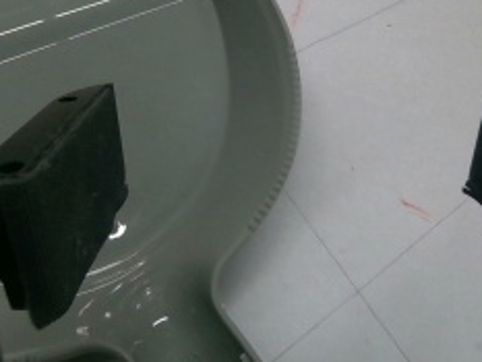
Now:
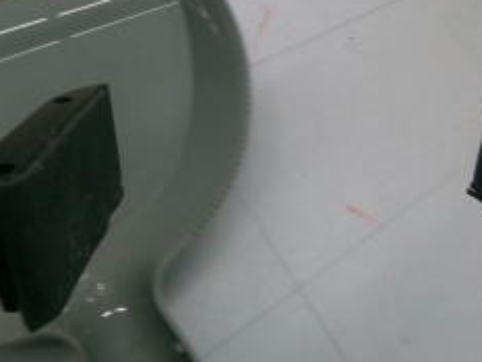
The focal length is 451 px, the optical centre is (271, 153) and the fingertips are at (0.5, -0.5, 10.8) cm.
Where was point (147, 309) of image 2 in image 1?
[205, 315]
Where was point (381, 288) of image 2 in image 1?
[445, 288]
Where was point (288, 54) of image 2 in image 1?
[325, 44]
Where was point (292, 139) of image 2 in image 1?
[338, 131]
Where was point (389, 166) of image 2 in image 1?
[442, 157]
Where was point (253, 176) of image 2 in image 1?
[300, 171]
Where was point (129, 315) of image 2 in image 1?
[183, 322]
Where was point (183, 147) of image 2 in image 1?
[223, 143]
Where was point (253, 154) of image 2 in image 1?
[301, 147]
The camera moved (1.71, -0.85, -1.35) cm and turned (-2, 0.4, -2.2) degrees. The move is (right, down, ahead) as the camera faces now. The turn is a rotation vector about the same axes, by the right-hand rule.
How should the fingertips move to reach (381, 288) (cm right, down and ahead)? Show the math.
In image 1: (445, 288)
Lens distortion: small
Without the rotation = (445, 288) rotated by (2, -0.4, 2.2) degrees = (435, 277)
Shift in x = 435 − 381 = 54 px
Pixels from centre = 435 − 271 = 164 px
Depth = (focal length × move right − pixels from centre × move ahead) ÷ shift = (451 × 1.71 − 164 × (-1.35)) ÷ 54 = (771.21 − (-221.4)) ÷ 54 = 992.61 ÷ 54 = 18.4 cm
Right of the camera = (x − centre x) × depth ÷ focal length = (381 − 271) × 18.4 ÷ 451 = 4.5 cm
Down from the camera = (y − centre y) × depth ÷ focal length = (288 − 153) × 18.4 ÷ 451 = 5.5 cm
Offset = (right, down, depth) − fingertips = (4.5, 5.5, 18.4) − (0.5, -0.5, 10.8) = (4.0, 6.0, 7.6) cm
If I closed now, would that point be between the fingertips? no
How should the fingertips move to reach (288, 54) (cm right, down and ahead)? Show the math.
In image 1: (325, 44)
Lens distortion: small
Without the rotation = (325, 44) rotated by (2, -0.4, 2.2) degrees = (327, 29)
Shift in x = 327 − 288 = 39 px
Pixels from centre = 327 − 271 = 56 px
Depth = (focal length × move right − pixels from centre × move ahead) ÷ shift = (451 × 1.71 − 56 × (-1.35)) ÷ 39 = (771.21 − (-75.6)) ÷ 39 = 846.81 ÷ 39 = 21.7 cm
Right of the camera = (x − centre x) × depth ÷ focal length = (288 − 271) × 21.7 ÷ 451 = 0.8 cm
Down from the camera = (y − centre y) × depth ÷ focal length = (54 − 153) × 21.7 ÷ 451 = -4.8 cm
Offset = (right, down, depth) − fingertips = (0.8, -4.8, 21.7) − (0.5, -0.5, 10.8) = (0.3, -4.3, 10.9) cm
If I closed now, would that point be between the fingertips? no
